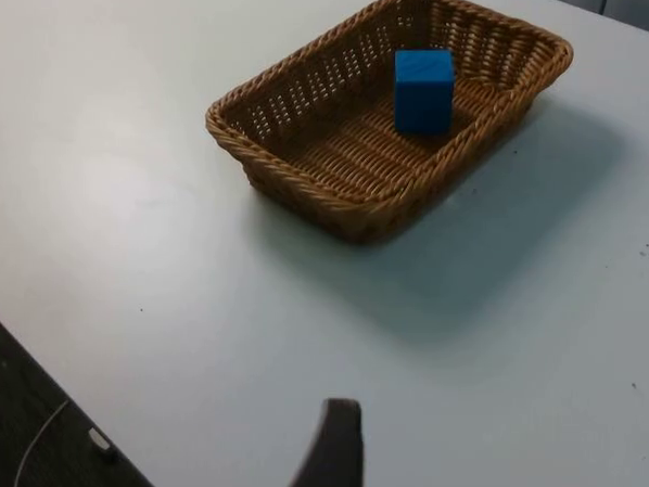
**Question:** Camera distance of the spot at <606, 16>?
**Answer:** 76.3 cm

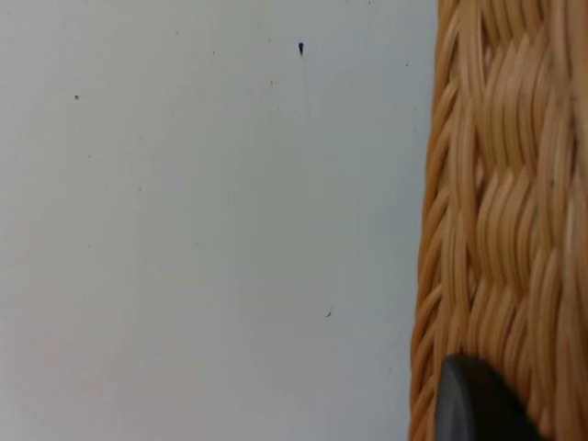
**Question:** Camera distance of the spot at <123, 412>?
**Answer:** 22.8 cm

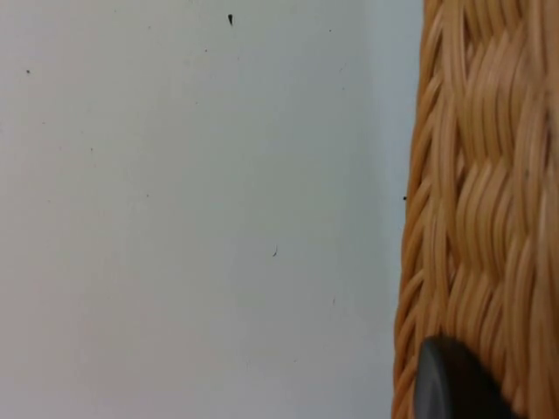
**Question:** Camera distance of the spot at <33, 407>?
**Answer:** 23.2 cm

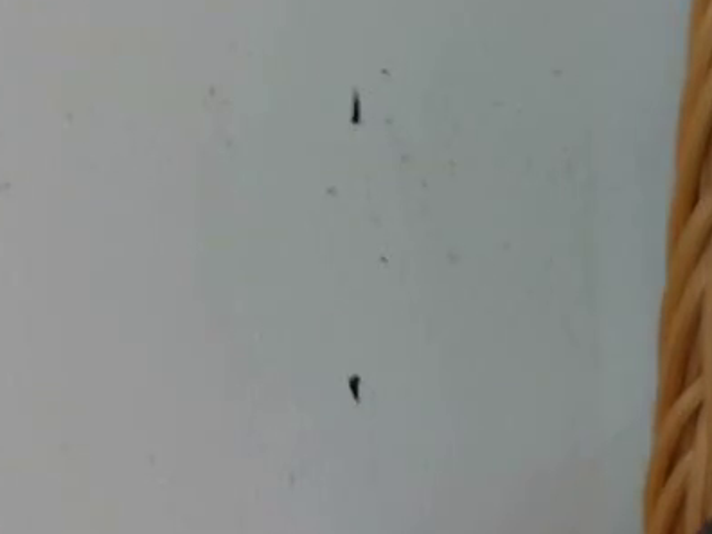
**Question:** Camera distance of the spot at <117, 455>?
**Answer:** 19.5 cm

